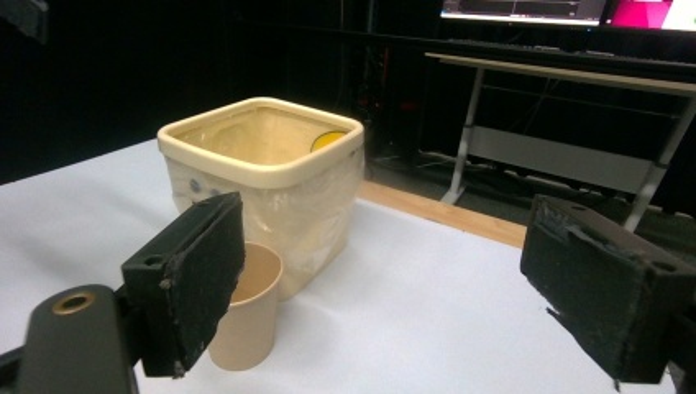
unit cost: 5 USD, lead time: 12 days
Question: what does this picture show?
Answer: An open black gripper over a white tabletop with a cream square bin and a small tan cup, and a desk with screens in the dark background.

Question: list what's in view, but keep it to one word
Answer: Containers

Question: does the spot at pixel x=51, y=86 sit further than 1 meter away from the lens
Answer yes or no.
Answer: no

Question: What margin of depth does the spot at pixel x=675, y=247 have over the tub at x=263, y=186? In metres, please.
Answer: 1.369 meters

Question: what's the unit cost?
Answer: 5 USD

